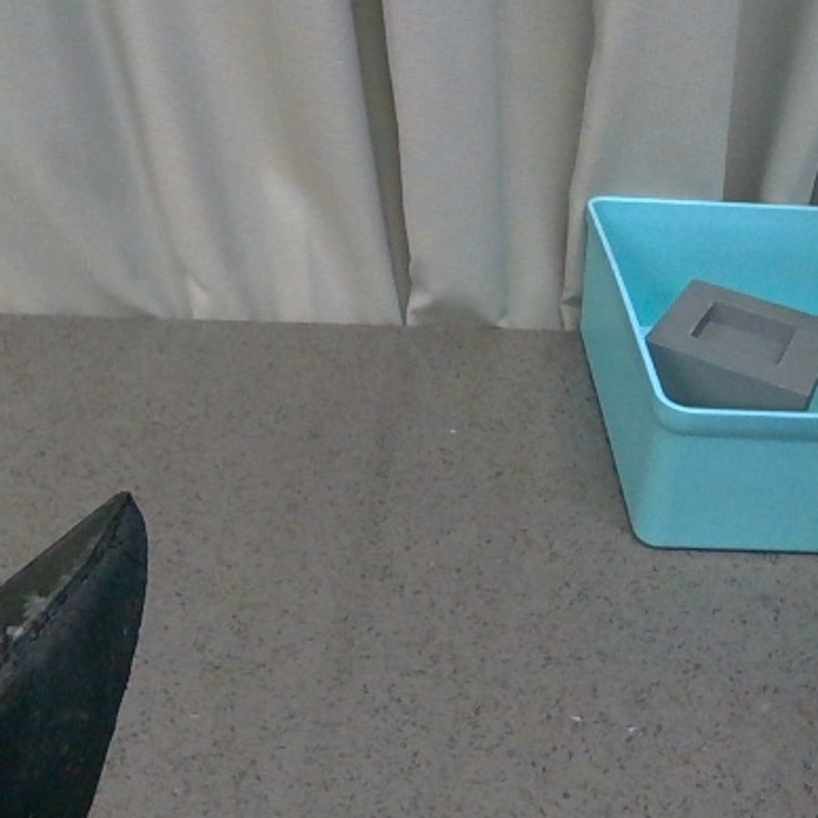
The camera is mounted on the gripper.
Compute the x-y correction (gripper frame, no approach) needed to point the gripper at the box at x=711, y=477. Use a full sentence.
The in-plane displacement from the gripper axis to the box at x=711, y=477 amounts to 0.14 m right and 0.19 m down.
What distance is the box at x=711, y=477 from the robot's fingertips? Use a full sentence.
From the fingertips, the distance to the box at x=711, y=477 comes to 0.35 m.
